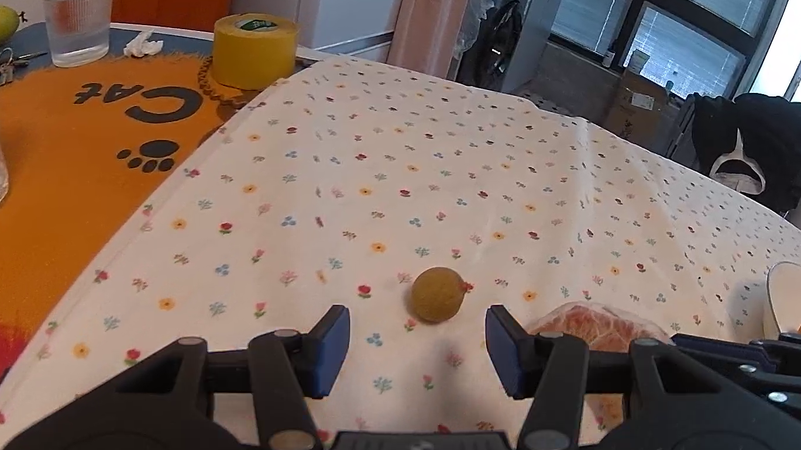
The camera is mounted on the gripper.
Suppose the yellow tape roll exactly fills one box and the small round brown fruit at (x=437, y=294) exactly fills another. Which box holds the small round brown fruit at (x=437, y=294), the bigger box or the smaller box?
the smaller box
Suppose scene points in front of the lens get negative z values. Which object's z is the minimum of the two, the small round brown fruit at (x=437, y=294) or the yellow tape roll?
the yellow tape roll
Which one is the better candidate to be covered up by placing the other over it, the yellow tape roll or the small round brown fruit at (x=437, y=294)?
the small round brown fruit
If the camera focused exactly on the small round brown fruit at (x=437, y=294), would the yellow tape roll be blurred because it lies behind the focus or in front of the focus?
behind the focus
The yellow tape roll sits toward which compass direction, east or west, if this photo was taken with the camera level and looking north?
west
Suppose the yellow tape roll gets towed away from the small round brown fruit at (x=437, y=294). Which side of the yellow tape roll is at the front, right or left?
left
